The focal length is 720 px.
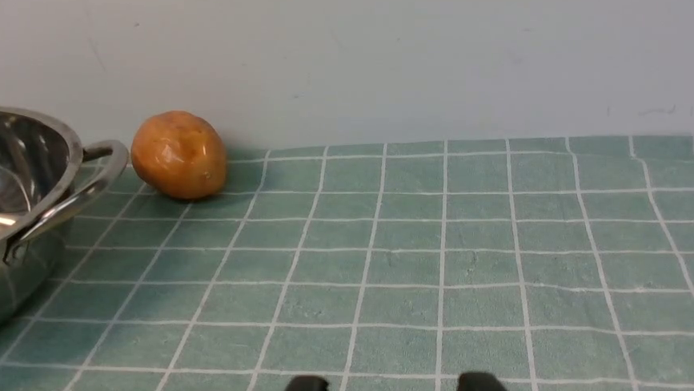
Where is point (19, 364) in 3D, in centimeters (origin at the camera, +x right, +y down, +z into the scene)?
(-16.5, 8.5, 36.8)

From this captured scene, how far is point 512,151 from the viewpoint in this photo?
1.797 ft

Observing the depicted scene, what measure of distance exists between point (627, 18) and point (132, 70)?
36.9cm

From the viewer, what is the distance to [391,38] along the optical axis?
53.9cm

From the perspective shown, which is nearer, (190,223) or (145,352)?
(145,352)

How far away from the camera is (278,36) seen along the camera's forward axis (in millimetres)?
550

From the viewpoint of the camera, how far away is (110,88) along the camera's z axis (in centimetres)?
59.0

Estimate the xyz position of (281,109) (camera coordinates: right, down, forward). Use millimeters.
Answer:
(-52, -68, 582)

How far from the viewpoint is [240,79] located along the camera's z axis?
573 mm

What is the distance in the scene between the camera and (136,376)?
350mm

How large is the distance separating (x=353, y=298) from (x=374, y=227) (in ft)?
0.270

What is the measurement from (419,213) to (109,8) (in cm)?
27.8

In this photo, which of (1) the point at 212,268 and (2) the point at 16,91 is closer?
(1) the point at 212,268

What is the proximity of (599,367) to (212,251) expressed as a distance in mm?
246

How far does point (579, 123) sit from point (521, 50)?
2.93 inches

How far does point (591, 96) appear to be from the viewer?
54.1 centimetres

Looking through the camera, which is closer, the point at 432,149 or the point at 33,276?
the point at 33,276

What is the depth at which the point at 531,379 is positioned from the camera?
32.8 centimetres

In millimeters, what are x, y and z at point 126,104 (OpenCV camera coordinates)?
(-177, -72, 595)

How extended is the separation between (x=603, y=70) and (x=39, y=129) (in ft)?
1.278

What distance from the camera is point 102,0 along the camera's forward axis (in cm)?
55.1
